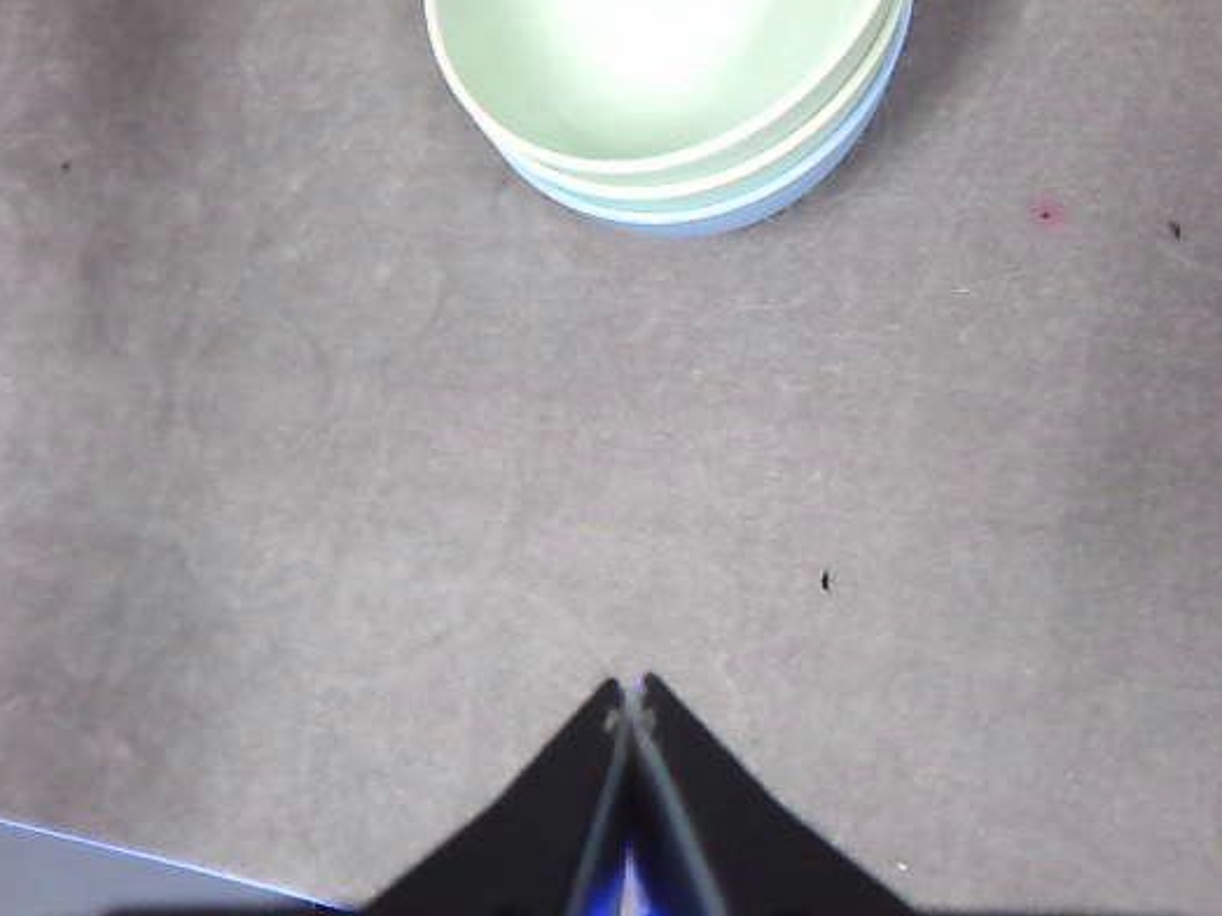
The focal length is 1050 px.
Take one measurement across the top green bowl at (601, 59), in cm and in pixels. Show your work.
Actual span ≈ 11.5 cm
Edges: (440, 60), (856, 60)
Span in the image = 856 − 440 = 416 px
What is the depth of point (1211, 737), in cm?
29.8
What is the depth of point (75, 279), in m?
0.419
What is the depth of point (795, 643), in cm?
33.0
